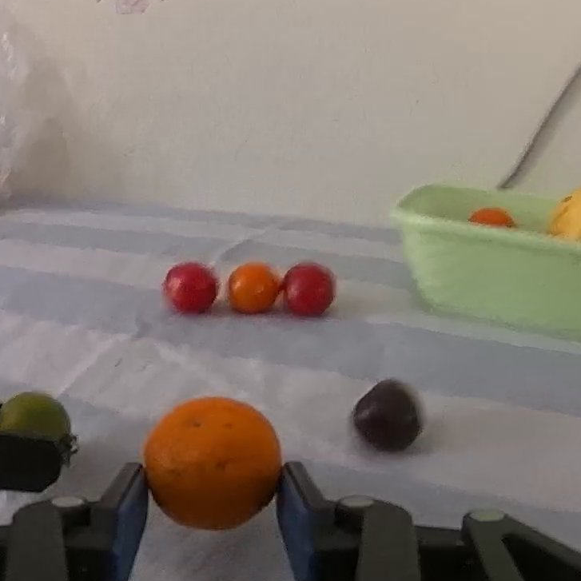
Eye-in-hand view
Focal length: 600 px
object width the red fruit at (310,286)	2.7 centimetres
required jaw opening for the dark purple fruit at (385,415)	2.4 centimetres
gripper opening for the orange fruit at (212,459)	3.2 centimetres
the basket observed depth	27.6 centimetres
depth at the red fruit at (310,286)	30.7 centimetres
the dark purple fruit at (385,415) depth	20.1 centimetres
